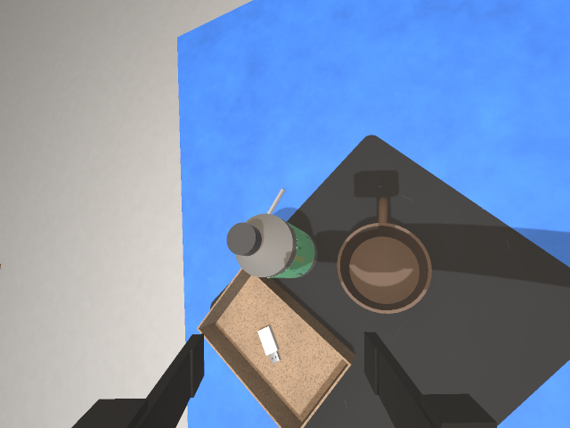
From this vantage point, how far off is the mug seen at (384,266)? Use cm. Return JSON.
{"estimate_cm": 34.9}
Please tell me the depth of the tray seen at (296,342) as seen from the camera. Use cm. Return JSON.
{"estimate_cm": 36.6}
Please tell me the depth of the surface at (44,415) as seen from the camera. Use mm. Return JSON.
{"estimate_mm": 1510}
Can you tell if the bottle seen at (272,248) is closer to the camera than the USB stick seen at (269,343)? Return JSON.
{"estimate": true}
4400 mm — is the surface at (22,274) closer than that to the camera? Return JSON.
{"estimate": true}
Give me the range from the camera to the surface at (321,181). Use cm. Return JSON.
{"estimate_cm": 40.7}
